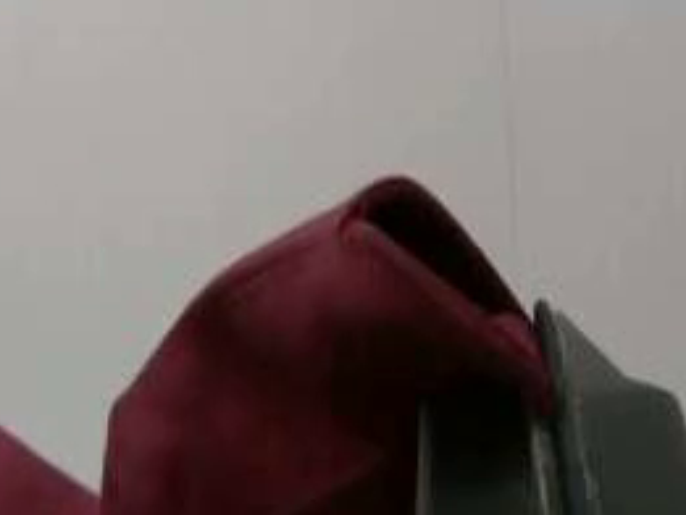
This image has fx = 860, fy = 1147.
1. So how far away from us is the spot at pixel (x=303, y=274) in this picture? (in mm) Format: JSON
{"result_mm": 141}
2. Which is closest to the camera between the spot at pixel (x=569, y=93) and the spot at pixel (x=392, y=482)? Format: JSON
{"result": "spot at pixel (x=392, y=482)"}
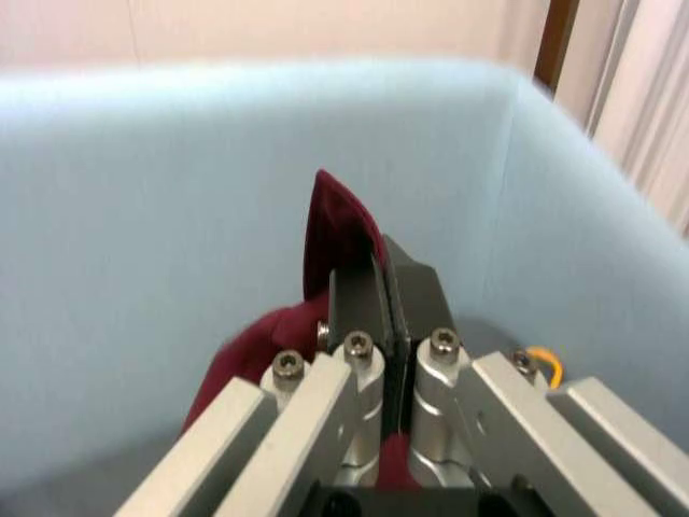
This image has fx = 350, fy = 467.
3. So how far away from us is the spot at pixel (x=661, y=348) in this picture? (in mm) Format: JSON
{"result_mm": 449}
4. Which is closest to the camera between the spot at pixel (x=216, y=141) and the spot at pixel (x=663, y=243)? Format: JSON
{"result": "spot at pixel (x=216, y=141)"}
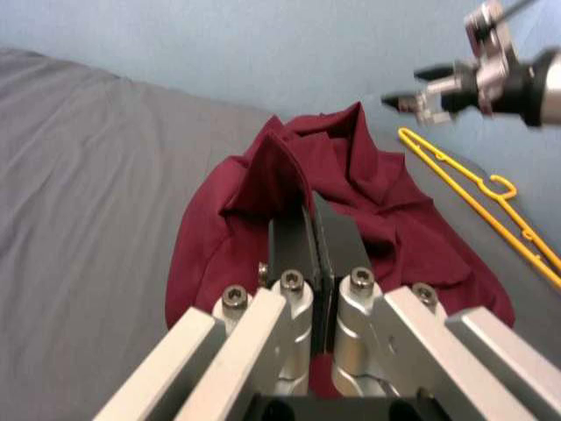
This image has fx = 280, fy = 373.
5. So how far away from us is the spot at pixel (x=526, y=233) in this picture? (in mm) Format: JSON
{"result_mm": 551}
6. Which is closest to the camera between the spot at pixel (x=159, y=258) and the spot at pixel (x=486, y=378)? Format: JSON
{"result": "spot at pixel (x=486, y=378)"}
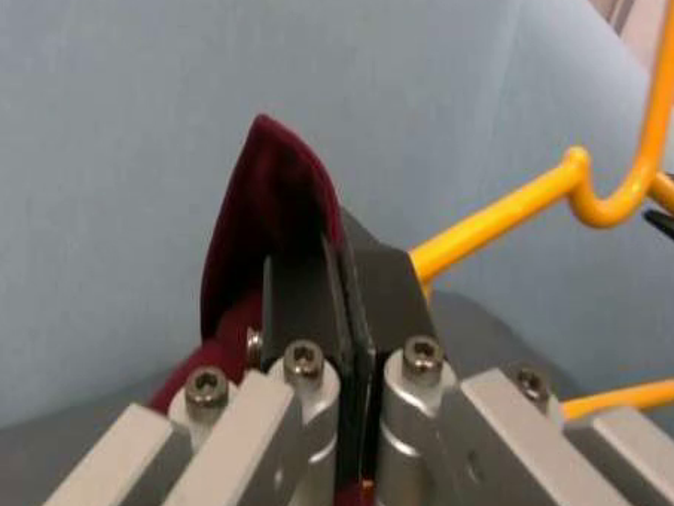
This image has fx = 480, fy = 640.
7. So how far away from us is the spot at pixel (x=55, y=325) in this picture? (in mm) Format: JSON
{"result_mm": 467}
8. Which is closest to the camera between the spot at pixel (x=70, y=106) and the spot at pixel (x=189, y=474)? Format: JSON
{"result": "spot at pixel (x=189, y=474)"}
